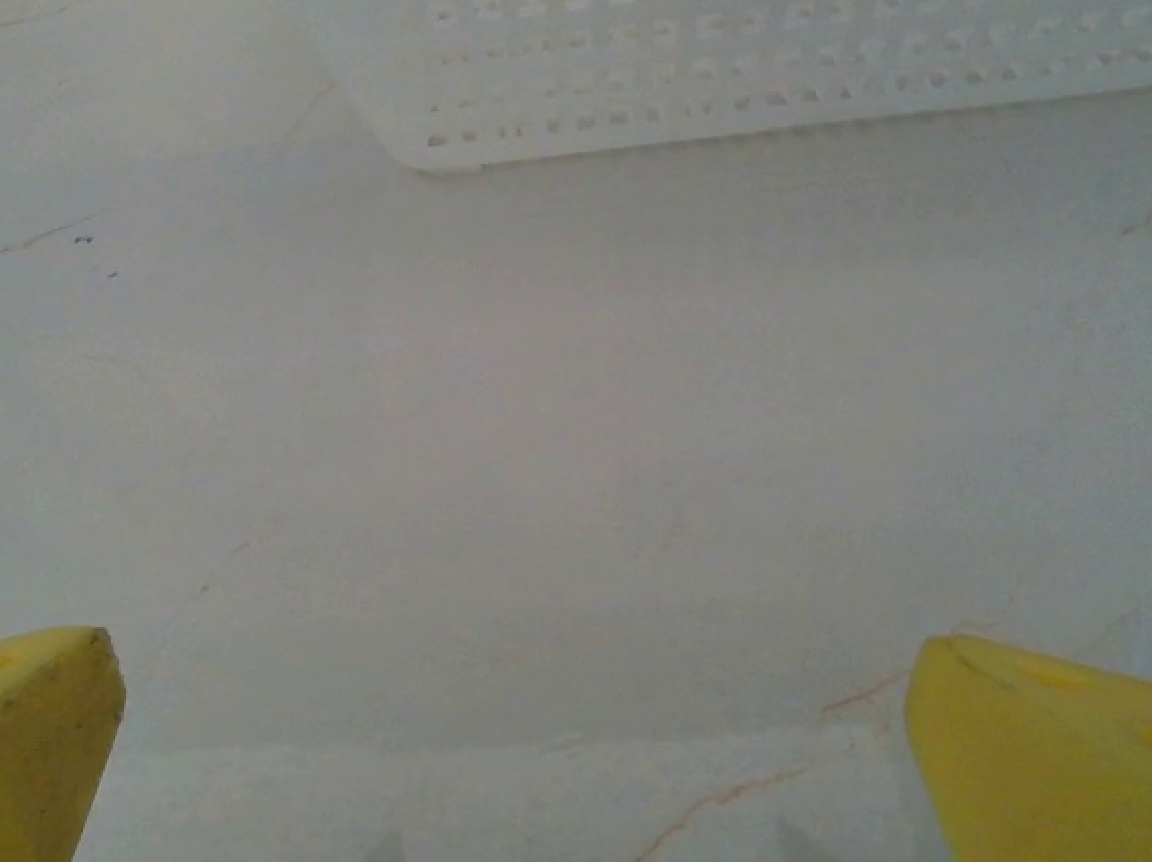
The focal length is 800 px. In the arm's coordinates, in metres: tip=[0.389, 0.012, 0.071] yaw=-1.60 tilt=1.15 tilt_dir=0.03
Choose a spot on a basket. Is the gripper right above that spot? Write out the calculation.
Basket: pixel (707, 45)
Spot straight below the gripper: (549, 786)
Offset right in the image ~ 0.046 m
Offset up in the image ~ 0.155 m
Image right, in the arm's axes = (cos(yaw), sin(yaw)) = (cos(-1.60), sin(-1.60)) = (-0.029, -1.000)
Image up, in the arm's axes = (-sin(yaw), cos(yaw)) = (1.000, -0.029)
Move = offset right * image right + offset up * image up = 0.046 * (-0.029, -1.000) + 0.155 * (1.000, -0.029) = (0.154, -0.050) m
Target = tip + move = (0.389, 0.012) + (0.154, -0.050) = (0.543, -0.038) m
Length of the move = sqrt(0.154**2 + (-0.050)**2) = 0.162 m
Lined up (within 0.02 m)? 0.162 >= 0.02, so no
